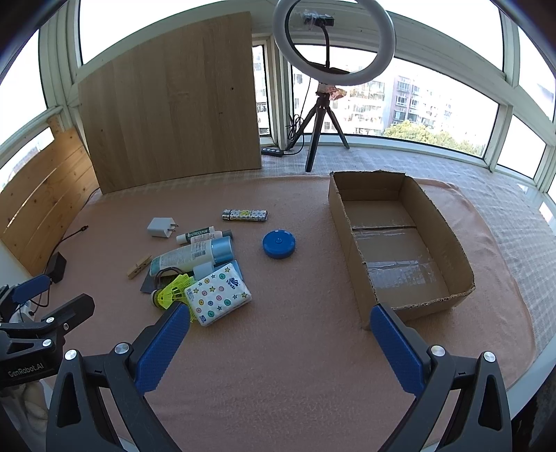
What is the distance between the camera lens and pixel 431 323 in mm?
228

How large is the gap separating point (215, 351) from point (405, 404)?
24.5cm

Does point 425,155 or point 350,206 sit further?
point 425,155

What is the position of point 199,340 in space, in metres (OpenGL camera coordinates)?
(-0.101, -0.128, -0.241)

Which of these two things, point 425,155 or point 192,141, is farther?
point 425,155

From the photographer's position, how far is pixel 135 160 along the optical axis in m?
0.470

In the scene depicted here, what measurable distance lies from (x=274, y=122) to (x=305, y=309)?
1.613 ft

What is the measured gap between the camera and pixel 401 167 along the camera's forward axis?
0.500 metres

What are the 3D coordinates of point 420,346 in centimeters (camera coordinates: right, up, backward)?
(5.6, -4.2, -6.4)

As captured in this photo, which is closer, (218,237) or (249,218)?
(218,237)

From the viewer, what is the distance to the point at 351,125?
56.9cm

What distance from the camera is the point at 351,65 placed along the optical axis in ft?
1.062

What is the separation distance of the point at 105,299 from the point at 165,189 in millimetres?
314

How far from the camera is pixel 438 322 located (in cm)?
22.6

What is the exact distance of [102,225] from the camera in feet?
1.367

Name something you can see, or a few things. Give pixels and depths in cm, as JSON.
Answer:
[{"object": "open cardboard box", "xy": [351, 236], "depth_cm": 26.4}]

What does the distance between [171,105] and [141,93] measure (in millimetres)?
105

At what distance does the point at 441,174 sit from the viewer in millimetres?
484
